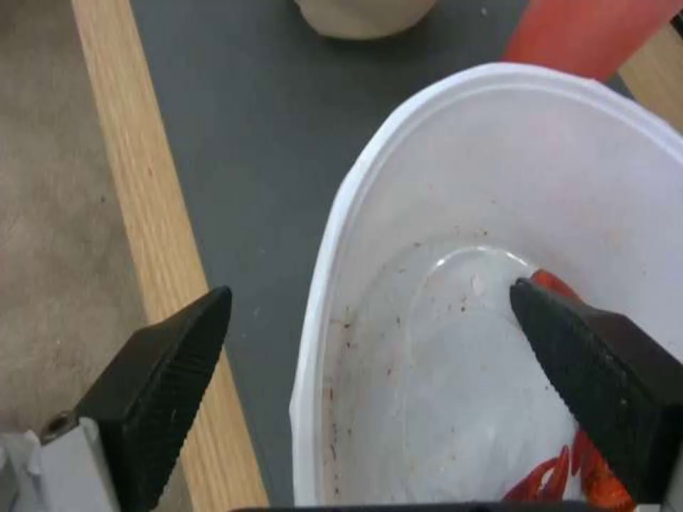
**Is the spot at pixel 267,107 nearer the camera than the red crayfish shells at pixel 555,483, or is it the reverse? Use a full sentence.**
Between the spot at pixel 267,107 and the red crayfish shells at pixel 555,483, the lens is nearest to the red crayfish shells at pixel 555,483.

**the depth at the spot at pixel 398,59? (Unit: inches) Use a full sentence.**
The distance between the lens and the spot at pixel 398,59 is 10.7 inches.

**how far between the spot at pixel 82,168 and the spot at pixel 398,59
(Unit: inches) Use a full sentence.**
The 3D distance between the spot at pixel 82,168 and the spot at pixel 398,59 comes to 42.0 inches.

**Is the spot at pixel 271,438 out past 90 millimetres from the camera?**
yes

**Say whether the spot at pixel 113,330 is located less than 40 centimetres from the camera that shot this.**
no

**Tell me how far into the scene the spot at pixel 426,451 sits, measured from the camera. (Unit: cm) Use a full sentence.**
The distance from the camera to the spot at pixel 426,451 is 19.0 centimetres.

